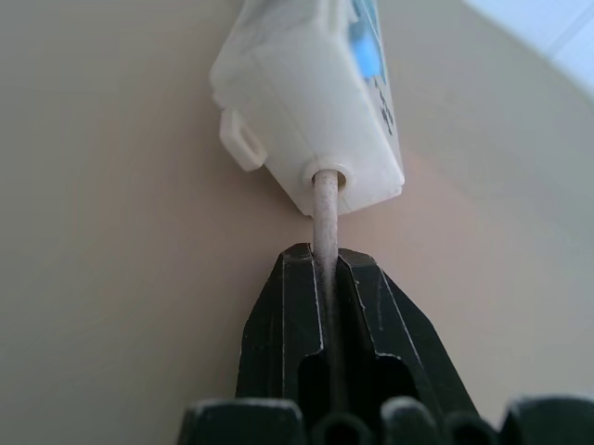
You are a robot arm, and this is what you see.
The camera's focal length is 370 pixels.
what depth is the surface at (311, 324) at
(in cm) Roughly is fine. Roughly 6 centimeters
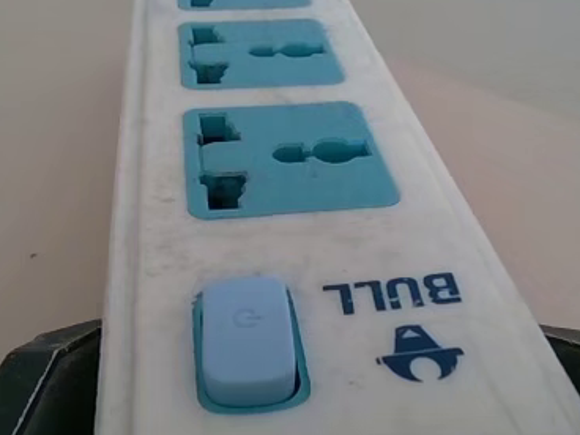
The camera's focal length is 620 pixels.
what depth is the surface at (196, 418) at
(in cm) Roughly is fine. Roughly 6 centimeters
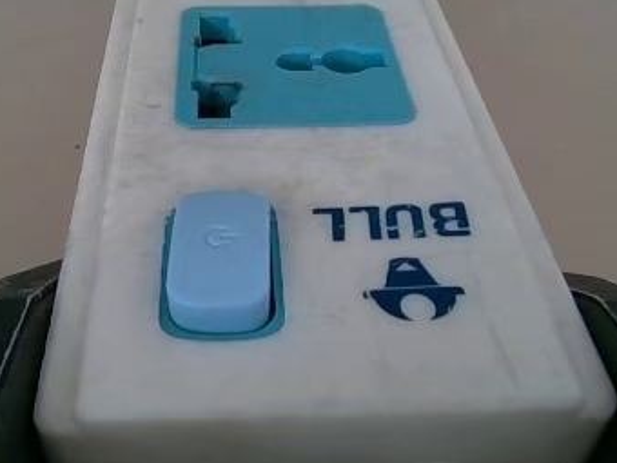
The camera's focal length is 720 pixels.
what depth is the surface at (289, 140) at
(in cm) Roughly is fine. Roughly 9 centimeters
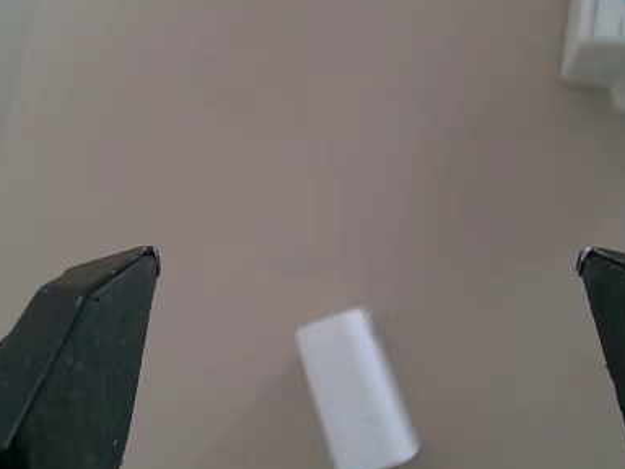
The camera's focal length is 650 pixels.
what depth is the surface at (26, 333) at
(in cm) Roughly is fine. Roughly 7 centimeters
